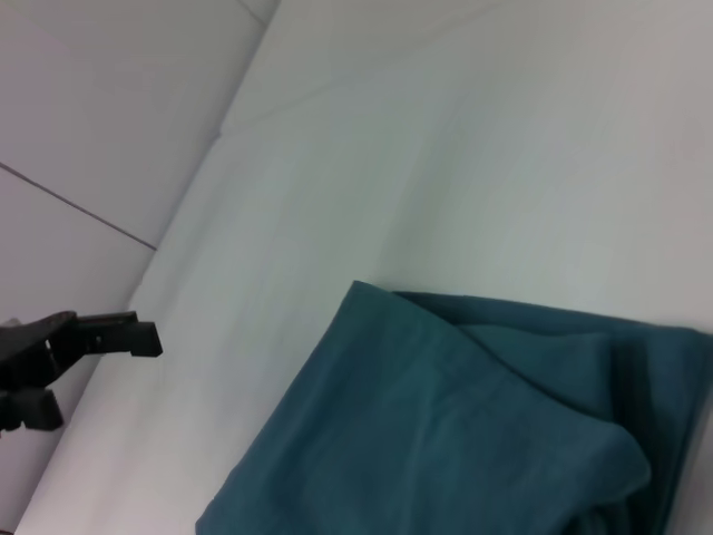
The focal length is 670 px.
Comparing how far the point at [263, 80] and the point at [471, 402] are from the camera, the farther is the point at [263, 80].
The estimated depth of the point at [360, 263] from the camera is 20 inches.
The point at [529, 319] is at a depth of 13 inches.
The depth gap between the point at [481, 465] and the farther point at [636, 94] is 2 inches.
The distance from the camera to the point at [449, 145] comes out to 19 inches.
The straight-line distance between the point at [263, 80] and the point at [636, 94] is 25 inches.
